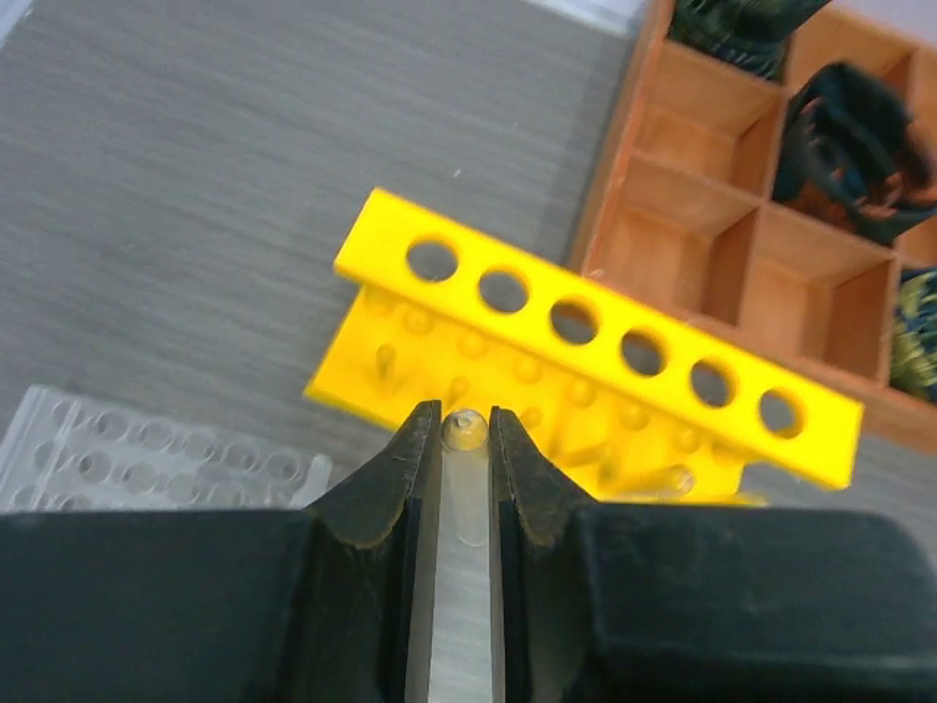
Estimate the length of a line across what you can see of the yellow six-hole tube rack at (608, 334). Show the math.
Physical span: about 23.7 cm
Edges: (356, 298), (840, 487)
Apparent span = sqrt((840 - 356)^2 + (487 - 298)^2) = 520 px
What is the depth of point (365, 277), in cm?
22.6
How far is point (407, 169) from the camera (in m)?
0.35
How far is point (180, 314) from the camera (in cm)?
30.0
